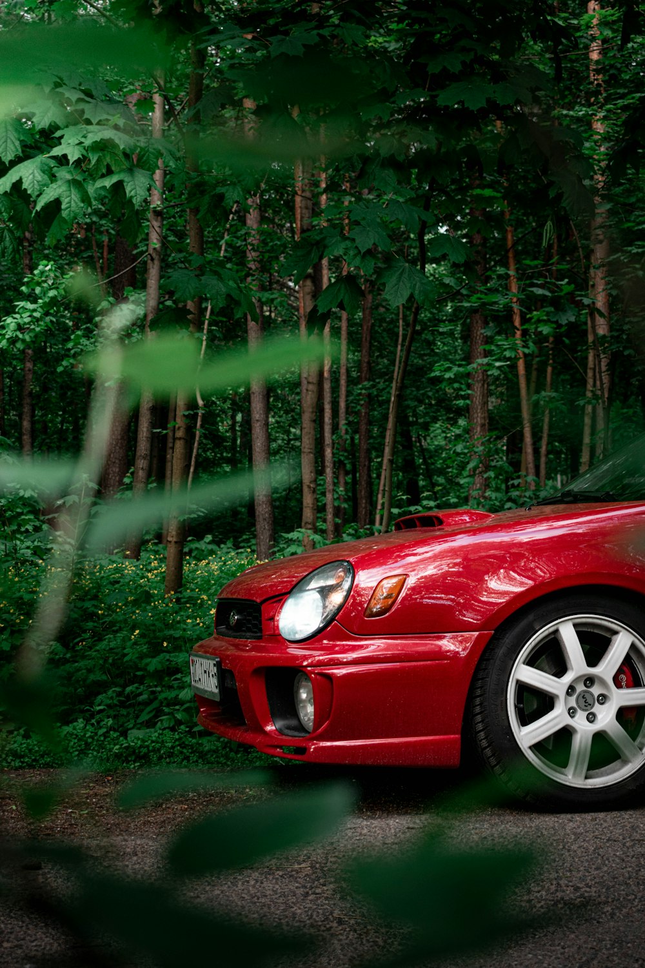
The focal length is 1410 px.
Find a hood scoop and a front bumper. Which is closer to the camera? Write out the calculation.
Hood scoop: at (441, 519), depth ≈ 496.8 cm
Front bumper: at (348, 697), depth ≈ 427.0 cm
Compare the depths: 427.0 < 496.8
Closer: front bumper
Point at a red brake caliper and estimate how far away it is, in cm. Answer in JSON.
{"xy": [625, 685], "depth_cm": 435.3}
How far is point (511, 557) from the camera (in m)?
4.37
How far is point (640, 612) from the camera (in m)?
4.40
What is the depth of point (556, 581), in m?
4.35
